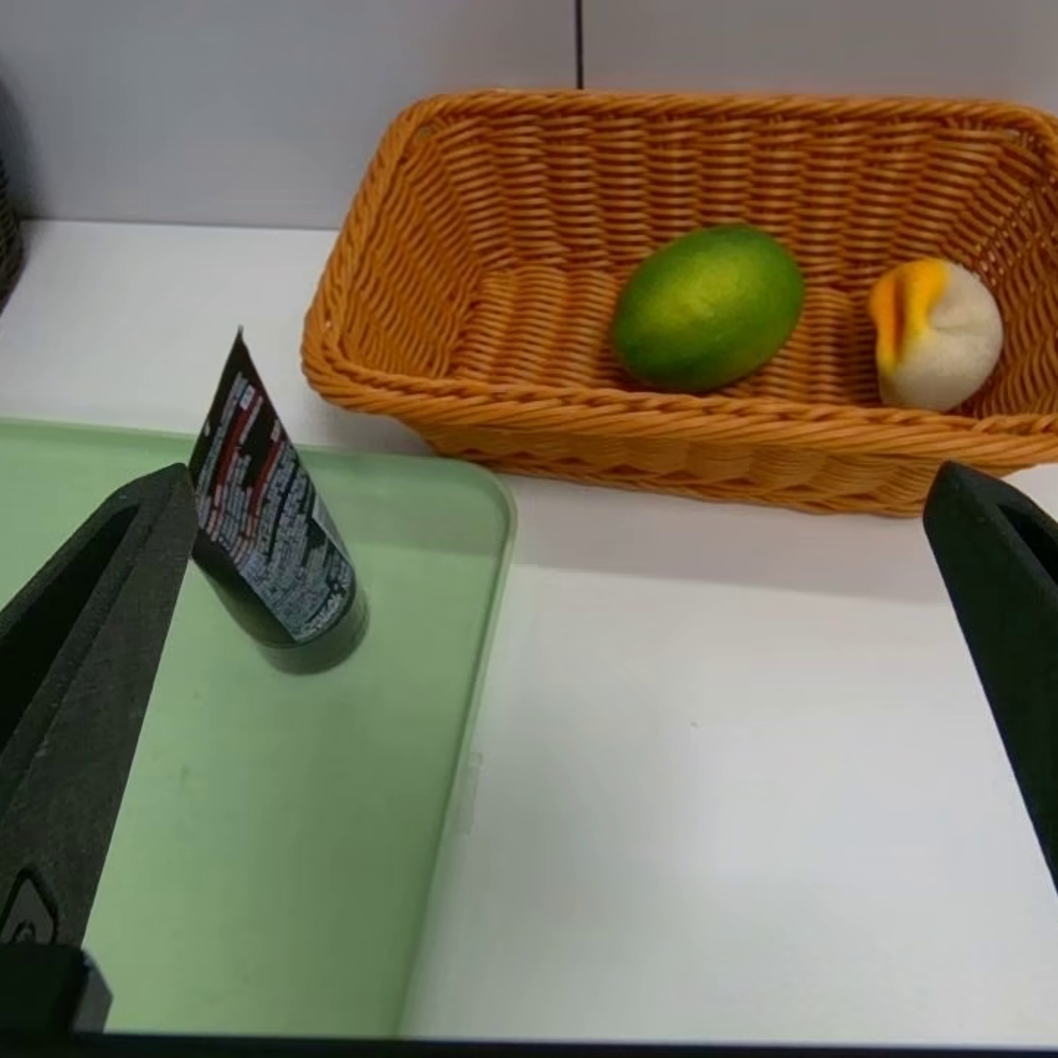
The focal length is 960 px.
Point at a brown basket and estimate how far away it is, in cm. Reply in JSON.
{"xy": [529, 185], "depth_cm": 46.4}
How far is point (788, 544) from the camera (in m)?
0.398
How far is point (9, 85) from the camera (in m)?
0.502
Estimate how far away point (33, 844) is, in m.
0.074
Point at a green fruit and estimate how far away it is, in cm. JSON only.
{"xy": [711, 296], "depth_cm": 38.3}
